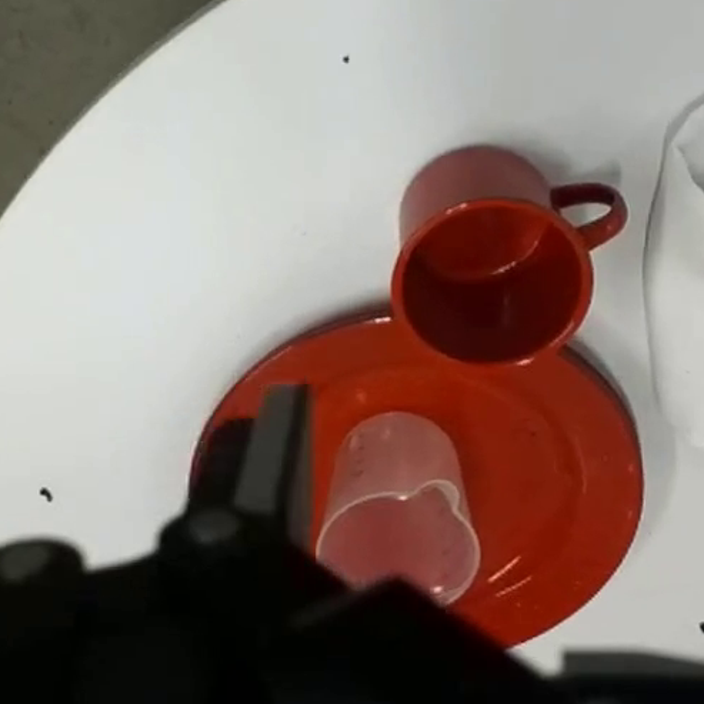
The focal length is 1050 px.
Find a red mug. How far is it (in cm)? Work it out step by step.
Position in the image: (480, 189)
Opposite edges: (460, 360), (530, 164)
Size in pixels = sqrt((530 - 460)^2 + (360 - 164)^2) = 208 px
Physical size: about 10.1 cm
Depth = focal length * physical size / size in pixels = 1050 * 10.1 / 208 = 51.0 cm
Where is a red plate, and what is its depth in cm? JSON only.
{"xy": [567, 474], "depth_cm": 62.0}
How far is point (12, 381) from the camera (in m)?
0.608
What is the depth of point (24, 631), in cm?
9.7
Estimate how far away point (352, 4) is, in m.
0.498
